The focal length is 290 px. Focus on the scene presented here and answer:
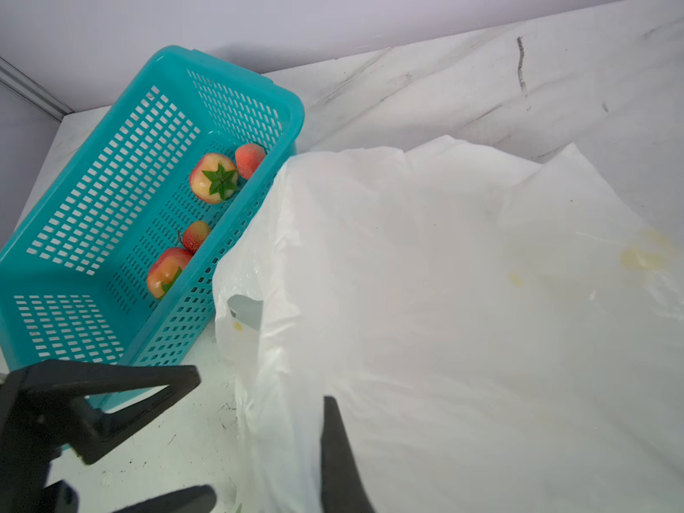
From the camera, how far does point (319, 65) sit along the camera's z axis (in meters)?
0.40

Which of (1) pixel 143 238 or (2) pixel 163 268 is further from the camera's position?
(1) pixel 143 238

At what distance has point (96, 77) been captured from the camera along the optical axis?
0.49m

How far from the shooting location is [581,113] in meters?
0.30

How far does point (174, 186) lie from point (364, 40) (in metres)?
0.33

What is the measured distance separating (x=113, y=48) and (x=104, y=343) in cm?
44.2

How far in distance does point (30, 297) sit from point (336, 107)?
434mm

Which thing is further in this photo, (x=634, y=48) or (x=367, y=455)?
(x=634, y=48)

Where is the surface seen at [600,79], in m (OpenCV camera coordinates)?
(0.249, -0.162, 0.301)

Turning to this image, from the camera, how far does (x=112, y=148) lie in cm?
33.7

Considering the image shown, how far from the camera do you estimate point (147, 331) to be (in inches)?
8.82

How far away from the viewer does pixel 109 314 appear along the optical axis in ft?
1.17

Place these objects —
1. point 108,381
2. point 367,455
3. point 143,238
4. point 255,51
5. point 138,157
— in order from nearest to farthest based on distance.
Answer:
point 108,381
point 367,455
point 138,157
point 143,238
point 255,51

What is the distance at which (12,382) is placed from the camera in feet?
0.42

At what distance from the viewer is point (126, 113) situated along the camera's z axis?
0.33 metres

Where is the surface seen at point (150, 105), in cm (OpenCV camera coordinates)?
(-25.1, -18.4, 34.7)

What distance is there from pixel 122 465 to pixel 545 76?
1.974 feet

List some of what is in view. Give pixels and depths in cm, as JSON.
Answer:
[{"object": "teal basket", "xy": [86, 222], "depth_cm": 34.9}]
